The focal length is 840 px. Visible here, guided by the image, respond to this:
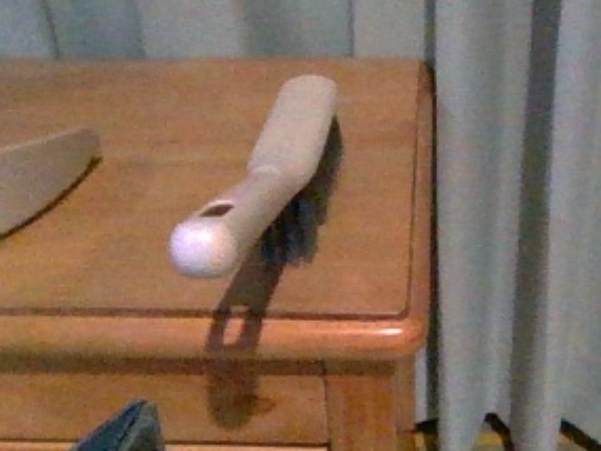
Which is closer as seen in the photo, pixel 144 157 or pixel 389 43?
pixel 144 157

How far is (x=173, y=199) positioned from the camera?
0.572m

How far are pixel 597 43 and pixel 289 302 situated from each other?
0.425 m

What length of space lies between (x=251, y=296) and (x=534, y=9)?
43.0 centimetres

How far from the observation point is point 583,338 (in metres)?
0.938

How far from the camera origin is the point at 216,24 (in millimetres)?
788

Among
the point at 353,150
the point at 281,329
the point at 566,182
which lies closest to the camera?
the point at 281,329

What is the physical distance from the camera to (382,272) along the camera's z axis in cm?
46.7

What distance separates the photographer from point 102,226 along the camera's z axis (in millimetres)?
546

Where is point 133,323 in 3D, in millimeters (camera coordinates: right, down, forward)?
(-86, 52, 457)

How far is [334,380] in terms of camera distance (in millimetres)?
452

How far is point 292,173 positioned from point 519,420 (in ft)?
2.133

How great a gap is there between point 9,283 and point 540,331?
1.855ft

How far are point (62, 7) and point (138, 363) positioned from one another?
1.546 ft

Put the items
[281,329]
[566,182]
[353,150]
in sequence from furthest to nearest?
[566,182] → [353,150] → [281,329]

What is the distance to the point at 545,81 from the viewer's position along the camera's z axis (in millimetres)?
748

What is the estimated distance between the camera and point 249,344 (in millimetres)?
445

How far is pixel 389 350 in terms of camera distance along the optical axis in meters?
0.429

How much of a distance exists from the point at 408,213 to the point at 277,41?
350 mm

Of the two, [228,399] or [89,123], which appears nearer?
[228,399]

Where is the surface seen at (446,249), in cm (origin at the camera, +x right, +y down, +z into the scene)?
(14.7, 2.4, 83.7)

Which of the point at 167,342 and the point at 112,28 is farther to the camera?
the point at 112,28

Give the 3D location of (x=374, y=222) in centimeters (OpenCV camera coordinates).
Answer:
(4.6, -0.2, 51.8)
